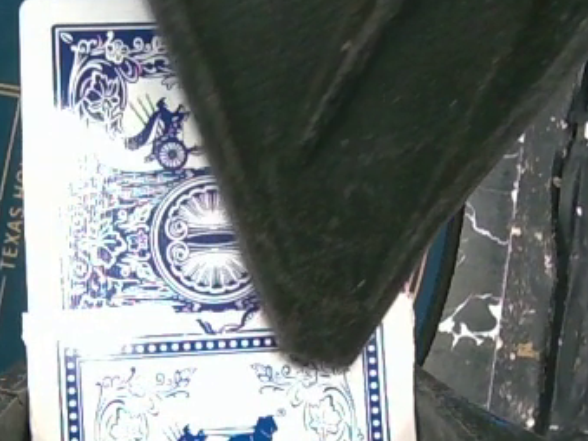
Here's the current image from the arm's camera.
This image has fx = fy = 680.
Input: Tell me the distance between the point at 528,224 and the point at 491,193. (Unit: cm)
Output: They're about 3.2 cm apart.
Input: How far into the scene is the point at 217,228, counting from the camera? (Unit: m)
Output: Approximately 0.117 m.
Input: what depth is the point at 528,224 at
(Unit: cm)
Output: Depth: 40.9 cm.
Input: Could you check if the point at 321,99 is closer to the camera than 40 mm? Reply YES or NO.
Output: NO
